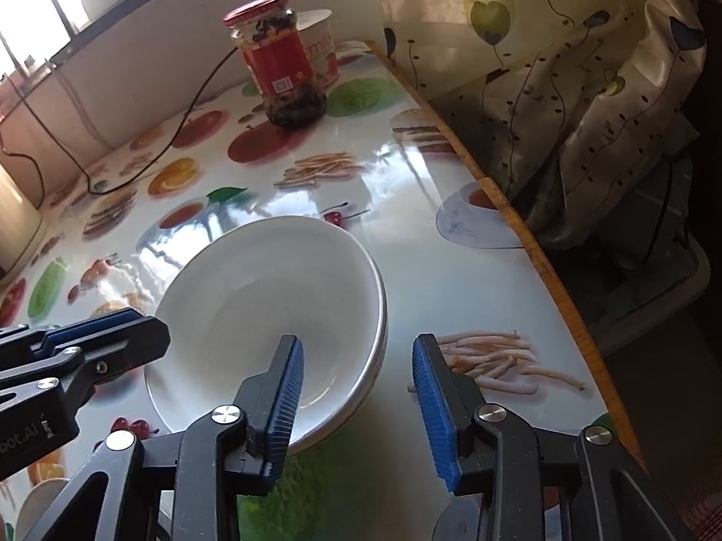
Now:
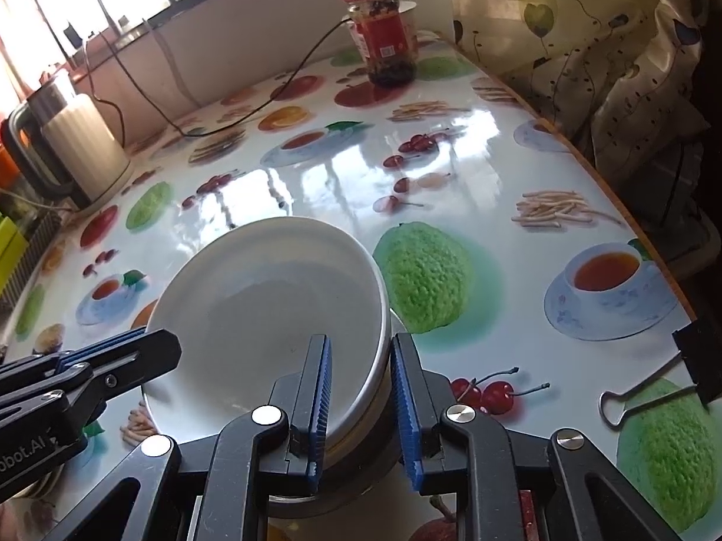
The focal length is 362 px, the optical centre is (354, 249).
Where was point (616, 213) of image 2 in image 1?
[580, 368]
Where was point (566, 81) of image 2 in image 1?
[527, 101]
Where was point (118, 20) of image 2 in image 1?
[24, 61]
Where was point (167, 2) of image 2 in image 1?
[67, 37]
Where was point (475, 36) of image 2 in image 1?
[411, 47]
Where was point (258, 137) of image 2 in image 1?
[145, 205]
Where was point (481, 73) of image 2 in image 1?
[409, 103]
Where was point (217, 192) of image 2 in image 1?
[95, 286]
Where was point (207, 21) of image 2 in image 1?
[108, 55]
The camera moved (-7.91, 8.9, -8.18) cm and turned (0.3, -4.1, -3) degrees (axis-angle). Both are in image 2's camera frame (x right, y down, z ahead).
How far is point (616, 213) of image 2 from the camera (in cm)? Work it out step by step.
In image 1: (580, 368)
Lens distortion: too large to triangulate
Estimated depth ≈ 21.3 cm
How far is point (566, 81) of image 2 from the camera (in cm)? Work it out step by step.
In image 1: (527, 101)
Lens distortion: too large to triangulate
Estimated depth ≈ 41.2 cm
